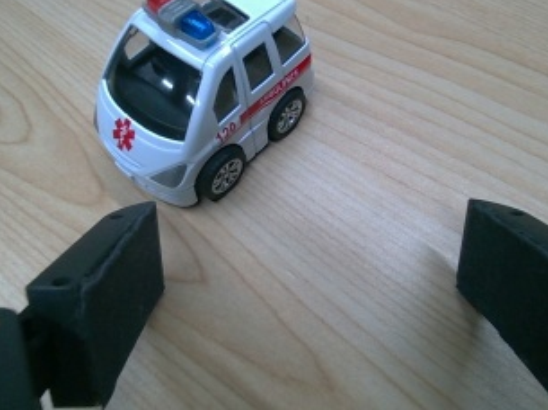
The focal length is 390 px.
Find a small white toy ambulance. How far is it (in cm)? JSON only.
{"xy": [200, 87], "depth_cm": 9.3}
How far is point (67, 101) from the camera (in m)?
0.13
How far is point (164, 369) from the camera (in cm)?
9.4
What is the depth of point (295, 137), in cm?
12.7
